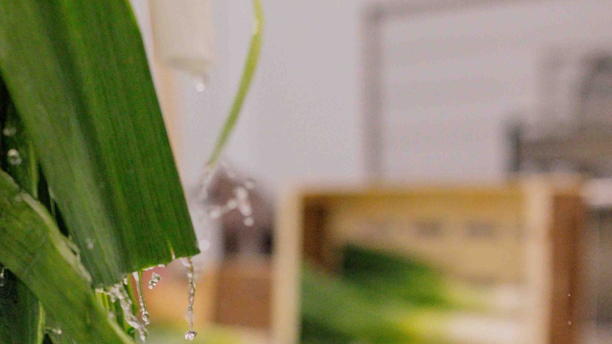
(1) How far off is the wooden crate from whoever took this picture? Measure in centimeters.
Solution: 225 centimetres
